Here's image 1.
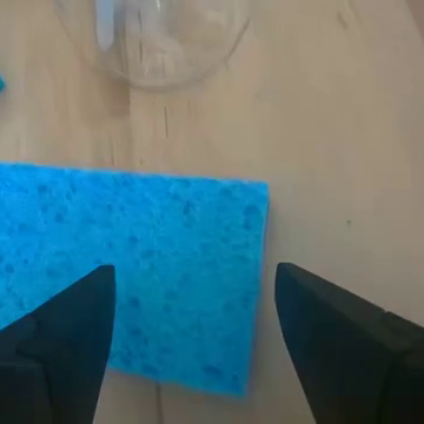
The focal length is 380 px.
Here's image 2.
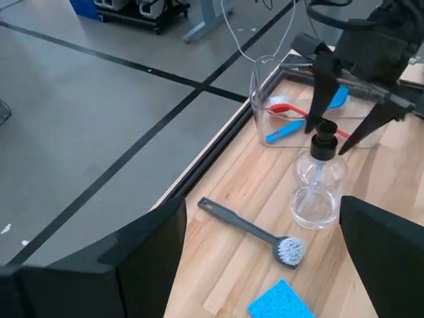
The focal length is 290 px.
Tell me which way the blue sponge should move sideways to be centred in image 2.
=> left
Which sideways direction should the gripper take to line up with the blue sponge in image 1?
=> left
